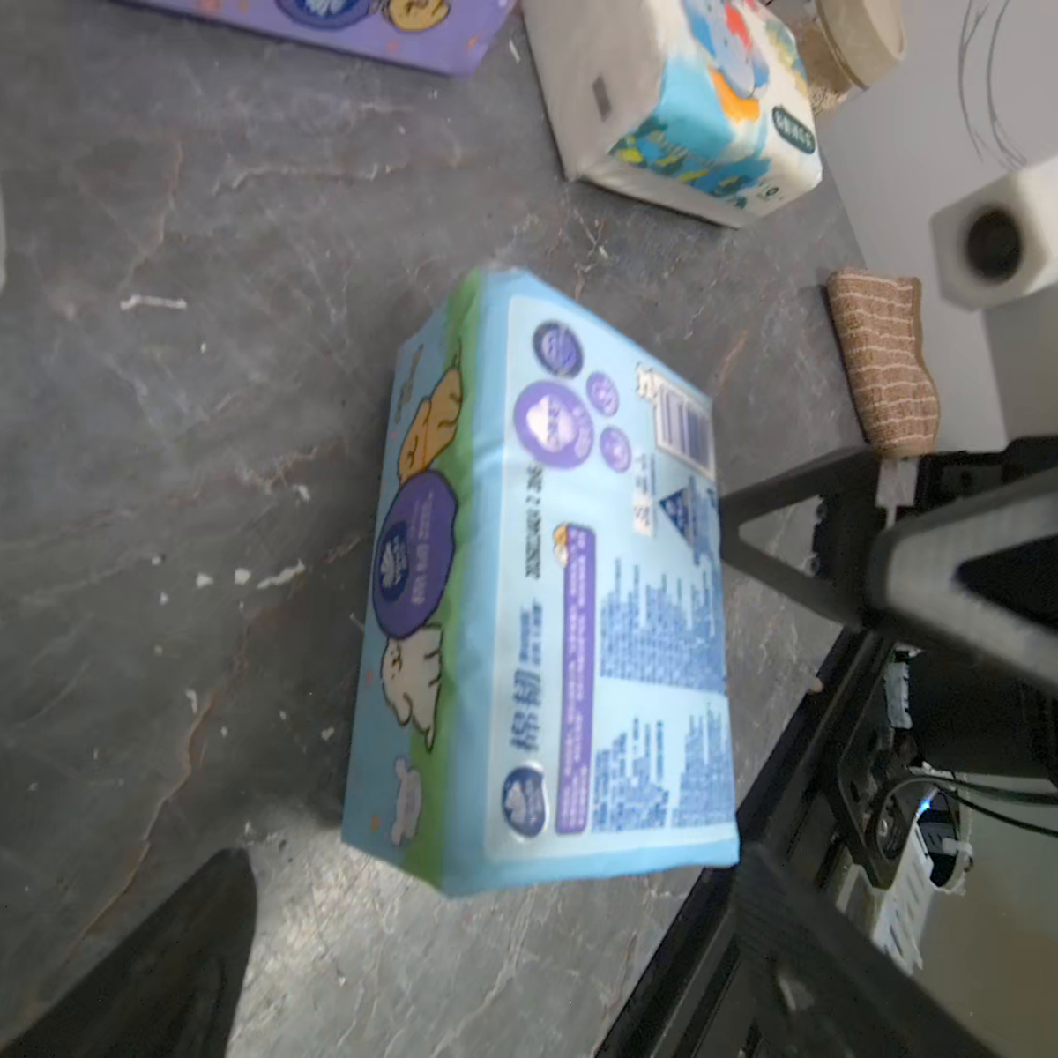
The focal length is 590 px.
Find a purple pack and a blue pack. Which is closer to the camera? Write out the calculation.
Purple pack: pixel (436, 34), depth ≈ 20.8 cm
Blue pack: pixel (542, 747), depth ≈ 12.7 cm
Compare the depths: 12.7 < 20.8
Closer: blue pack
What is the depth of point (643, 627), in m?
0.150
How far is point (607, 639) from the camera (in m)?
0.142
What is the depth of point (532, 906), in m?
0.187
